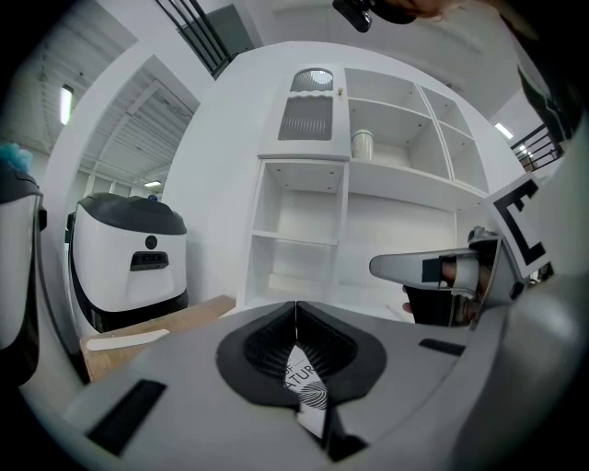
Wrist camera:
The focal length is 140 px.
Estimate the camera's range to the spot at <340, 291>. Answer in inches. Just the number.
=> 21.8
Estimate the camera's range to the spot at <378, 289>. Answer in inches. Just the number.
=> 20.8
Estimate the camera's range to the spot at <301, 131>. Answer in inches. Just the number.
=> 15.6
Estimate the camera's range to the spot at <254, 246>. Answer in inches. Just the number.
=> 16.9
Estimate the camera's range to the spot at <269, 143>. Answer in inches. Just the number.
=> 16.2
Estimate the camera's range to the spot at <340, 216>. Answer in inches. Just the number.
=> 15.4
